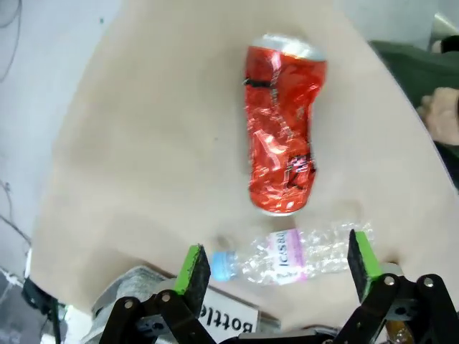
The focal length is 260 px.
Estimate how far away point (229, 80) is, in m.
0.191
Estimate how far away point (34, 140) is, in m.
1.136
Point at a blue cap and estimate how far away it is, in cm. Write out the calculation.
Pixel: (222, 266)
Edges: (223, 251), (223, 281)
Size in pixels = 281 - 251 = 30 px
Real size ≈ 3.2 cm
Distance = focal length × real size / size in pixels = 260 × 3.2 / 30 = 27.7 cm
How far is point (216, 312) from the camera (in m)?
0.312
